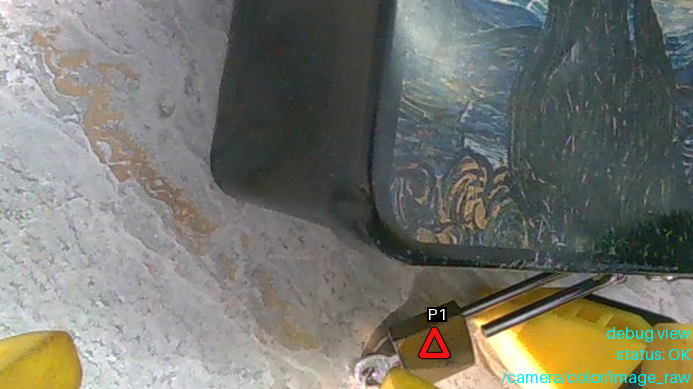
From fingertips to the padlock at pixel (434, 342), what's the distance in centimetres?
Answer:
about 10.6 centimetres
